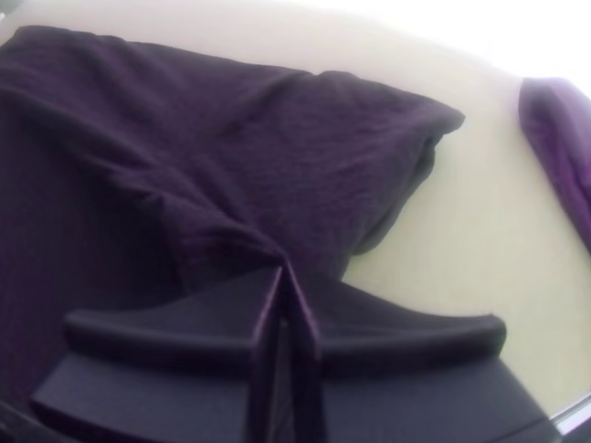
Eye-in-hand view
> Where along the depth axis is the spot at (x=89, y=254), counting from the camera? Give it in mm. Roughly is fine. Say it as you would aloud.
One hundred sixty-nine millimetres
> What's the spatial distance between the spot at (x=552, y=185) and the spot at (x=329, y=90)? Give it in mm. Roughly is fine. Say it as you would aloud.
Two hundred fourteen millimetres
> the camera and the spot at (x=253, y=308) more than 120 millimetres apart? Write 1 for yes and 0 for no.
0
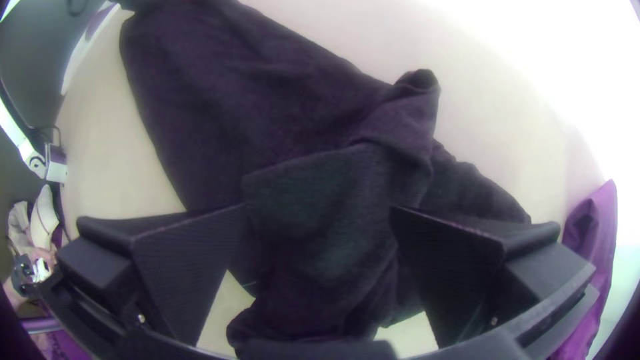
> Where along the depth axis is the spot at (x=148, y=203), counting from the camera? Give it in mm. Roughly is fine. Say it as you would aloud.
Two hundred eight millimetres
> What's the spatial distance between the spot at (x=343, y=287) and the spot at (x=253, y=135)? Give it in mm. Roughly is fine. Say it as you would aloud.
One hundred thirty-six millimetres
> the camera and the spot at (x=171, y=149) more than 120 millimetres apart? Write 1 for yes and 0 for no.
1
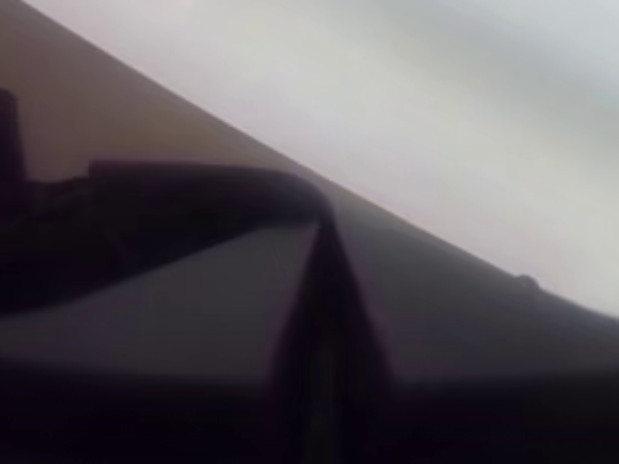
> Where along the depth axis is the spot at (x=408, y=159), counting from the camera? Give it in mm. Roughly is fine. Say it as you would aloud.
Seven hundred fifty millimetres
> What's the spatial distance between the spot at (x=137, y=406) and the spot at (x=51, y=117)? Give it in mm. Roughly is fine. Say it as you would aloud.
Six hundred two millimetres
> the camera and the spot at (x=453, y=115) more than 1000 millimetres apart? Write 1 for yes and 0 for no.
0
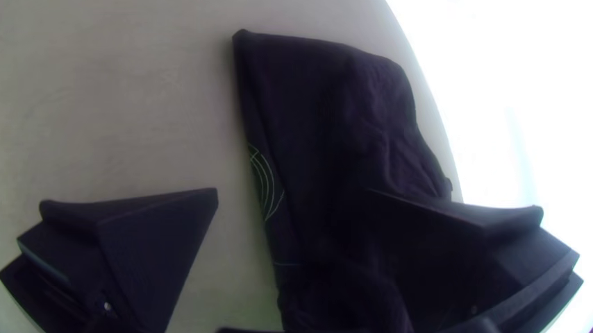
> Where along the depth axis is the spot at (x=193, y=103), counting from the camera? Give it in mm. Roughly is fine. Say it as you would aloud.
One hundred thirty-nine millimetres
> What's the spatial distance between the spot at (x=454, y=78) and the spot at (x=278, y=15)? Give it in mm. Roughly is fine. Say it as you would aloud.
Four hundred forty-one millimetres
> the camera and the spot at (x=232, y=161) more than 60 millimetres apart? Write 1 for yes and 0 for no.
1
